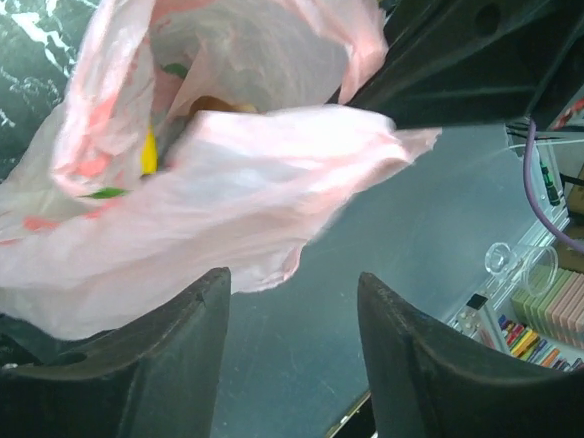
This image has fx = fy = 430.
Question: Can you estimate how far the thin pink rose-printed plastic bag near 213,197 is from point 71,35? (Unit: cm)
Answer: Roughly 36.4 cm

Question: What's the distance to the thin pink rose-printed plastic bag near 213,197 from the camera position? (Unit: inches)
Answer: Roughly 5.0 in

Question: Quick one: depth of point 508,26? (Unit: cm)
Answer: Roughly 11.7 cm

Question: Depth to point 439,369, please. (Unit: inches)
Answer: Roughly 2.6 in

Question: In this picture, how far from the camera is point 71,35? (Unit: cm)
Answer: Roughly 39.9 cm

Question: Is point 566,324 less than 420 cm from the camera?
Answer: Yes

